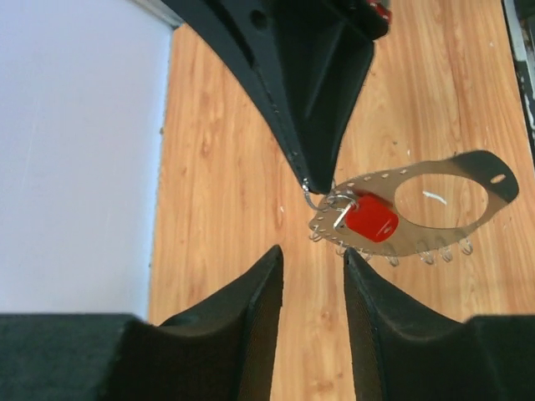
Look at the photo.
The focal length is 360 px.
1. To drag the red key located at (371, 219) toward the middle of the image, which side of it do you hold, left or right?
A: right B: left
B
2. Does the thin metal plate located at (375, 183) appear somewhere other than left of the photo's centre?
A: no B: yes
B
